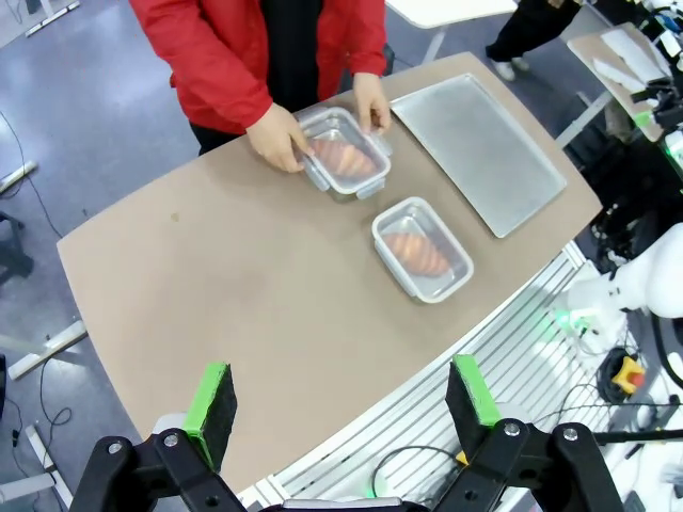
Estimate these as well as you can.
front-most of the surface at 80,30, the surface at 280,297 - The surface at 280,297
front-most of the surface at 117,145, the surface at 628,496 - The surface at 628,496
front-most of the surface at 258,476, the surface at 323,162 - The surface at 258,476
the surface at 174,362–the surface at 628,496 distance - 126.3 centimeters
the surface at 174,362 range from camera - 61.8 centimeters
the surface at 280,297 to the surface at 323,162 dist - 29.8 centimeters
